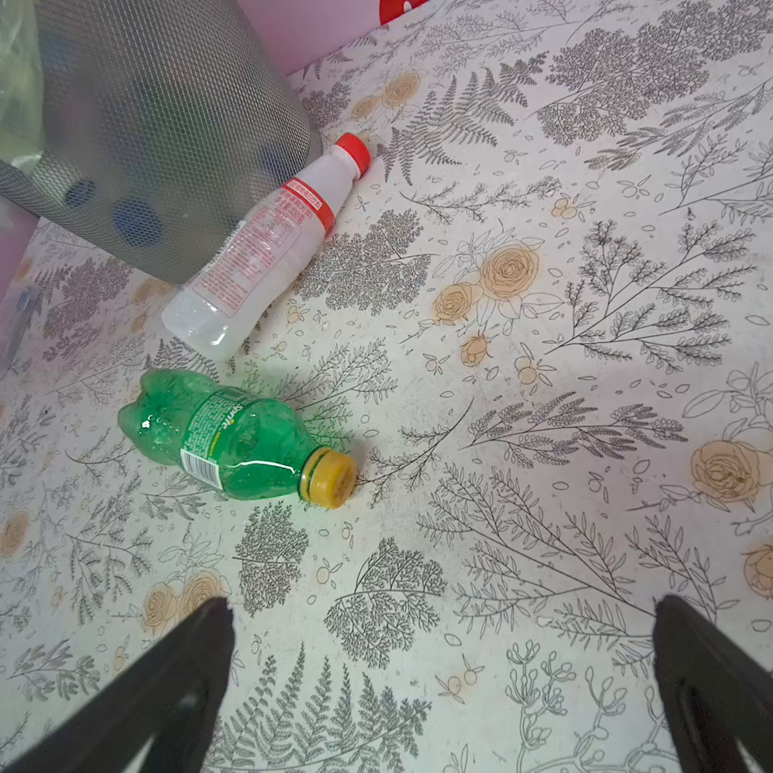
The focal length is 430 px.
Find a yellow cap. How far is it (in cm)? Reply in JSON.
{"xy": [328, 478], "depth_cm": 24.5}
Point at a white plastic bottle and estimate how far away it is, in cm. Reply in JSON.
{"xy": [221, 301], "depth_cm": 31.1}
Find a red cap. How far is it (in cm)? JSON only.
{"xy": [350, 140], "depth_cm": 36.7}
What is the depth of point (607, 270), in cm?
25.5
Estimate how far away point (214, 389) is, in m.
0.277
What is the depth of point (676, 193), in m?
0.255
